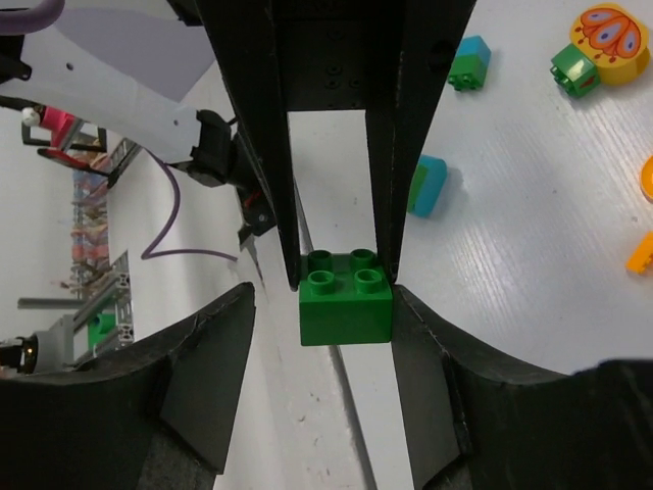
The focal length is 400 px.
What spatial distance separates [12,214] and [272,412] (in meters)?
2.165

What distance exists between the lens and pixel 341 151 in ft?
1.736

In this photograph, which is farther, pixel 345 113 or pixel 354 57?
pixel 345 113

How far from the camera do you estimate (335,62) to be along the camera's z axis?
14.6 cm

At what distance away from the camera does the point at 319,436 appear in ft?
1.561

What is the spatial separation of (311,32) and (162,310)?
2.457 ft

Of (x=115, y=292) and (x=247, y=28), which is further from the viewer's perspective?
(x=115, y=292)

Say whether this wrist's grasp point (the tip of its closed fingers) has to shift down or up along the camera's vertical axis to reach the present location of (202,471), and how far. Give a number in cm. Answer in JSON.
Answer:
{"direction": "down", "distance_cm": 3.6}

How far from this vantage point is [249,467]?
0.564 m

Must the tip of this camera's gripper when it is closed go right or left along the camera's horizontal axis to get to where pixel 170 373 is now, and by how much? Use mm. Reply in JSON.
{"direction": "left", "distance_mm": 26}

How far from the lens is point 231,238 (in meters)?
0.672

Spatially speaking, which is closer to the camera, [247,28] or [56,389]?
[56,389]

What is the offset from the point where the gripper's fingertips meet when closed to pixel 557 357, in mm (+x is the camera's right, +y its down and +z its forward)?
(192, 78, 183)

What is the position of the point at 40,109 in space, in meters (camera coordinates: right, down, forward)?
(-0.937, -0.424, 1.260)

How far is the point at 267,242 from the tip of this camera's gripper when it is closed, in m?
0.452

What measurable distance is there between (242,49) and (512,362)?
10.0 cm

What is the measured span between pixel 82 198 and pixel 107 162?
4.399 feet

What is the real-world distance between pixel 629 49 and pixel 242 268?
0.528 m

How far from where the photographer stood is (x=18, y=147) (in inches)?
86.62

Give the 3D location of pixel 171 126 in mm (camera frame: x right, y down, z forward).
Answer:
(-191, -137, 467)

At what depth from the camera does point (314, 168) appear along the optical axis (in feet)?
1.827

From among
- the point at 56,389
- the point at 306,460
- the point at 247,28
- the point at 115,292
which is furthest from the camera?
the point at 115,292

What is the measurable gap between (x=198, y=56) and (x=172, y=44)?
5.0 cm

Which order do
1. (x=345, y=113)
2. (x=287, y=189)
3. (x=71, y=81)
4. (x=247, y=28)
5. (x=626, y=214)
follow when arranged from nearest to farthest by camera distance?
(x=247, y=28) < (x=287, y=189) < (x=626, y=214) < (x=71, y=81) < (x=345, y=113)

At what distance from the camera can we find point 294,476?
0.501 meters

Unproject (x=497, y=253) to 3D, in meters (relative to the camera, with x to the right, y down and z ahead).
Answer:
(0.154, 0.010, 0.377)

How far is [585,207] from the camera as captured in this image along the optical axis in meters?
0.336
